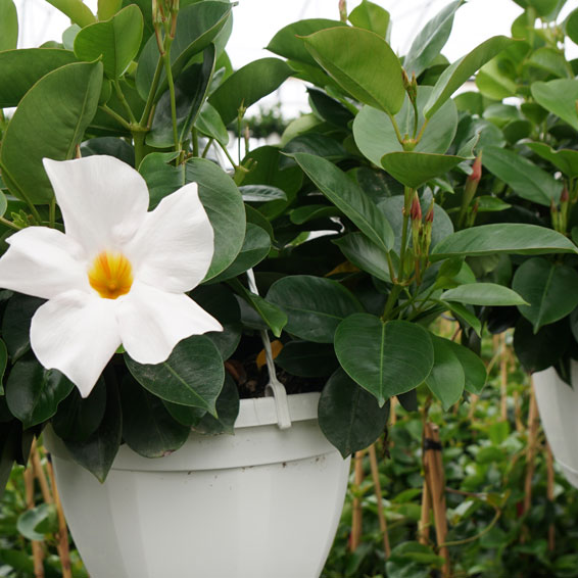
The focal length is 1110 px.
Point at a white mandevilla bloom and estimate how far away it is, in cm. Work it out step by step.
Pixel: (109, 269)
Edges: (70, 379), (142, 177)
Span in pixels = sqrt((142 - 70)^2 + (379 - 177)^2) = 214 px
Real span ≈ 8.3 cm
Depth = focal length * real span / span in pixels = 1110 * 8.3 / 214 = 43.1 cm
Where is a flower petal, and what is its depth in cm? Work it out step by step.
Pixel: (174, 243)
Edges: (158, 288), (194, 183)
Span in pixels = sqrt((194 - 158)^2 + (288 - 183)^2) = 111 px
Real span ≈ 4.3 cm
Depth = focal length * real span / span in pixels = 1110 * 4.3 / 111 = 43.0 cm
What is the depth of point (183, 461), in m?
0.53
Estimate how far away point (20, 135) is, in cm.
46.9
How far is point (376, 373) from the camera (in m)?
0.50
